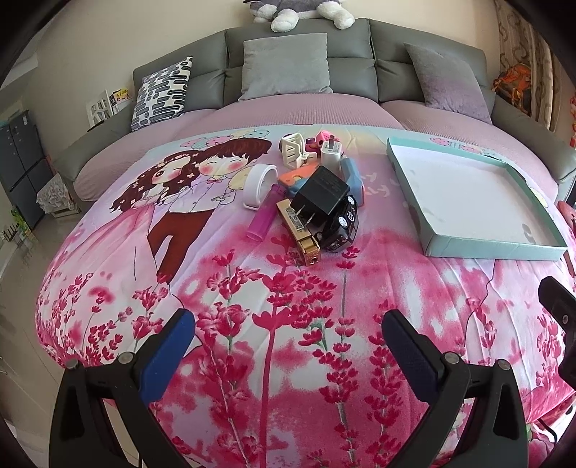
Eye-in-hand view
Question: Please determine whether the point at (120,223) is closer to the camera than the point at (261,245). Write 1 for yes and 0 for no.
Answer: 0

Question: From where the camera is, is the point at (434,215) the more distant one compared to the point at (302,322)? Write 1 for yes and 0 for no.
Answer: 1

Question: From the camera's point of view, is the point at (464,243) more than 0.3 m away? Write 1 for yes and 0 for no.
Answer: 0

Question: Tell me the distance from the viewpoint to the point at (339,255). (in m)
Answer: It's about 0.200 m away.

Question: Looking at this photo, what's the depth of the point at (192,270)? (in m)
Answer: 0.205 m or so.

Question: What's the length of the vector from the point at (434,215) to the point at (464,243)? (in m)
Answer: The distance is about 0.069 m.

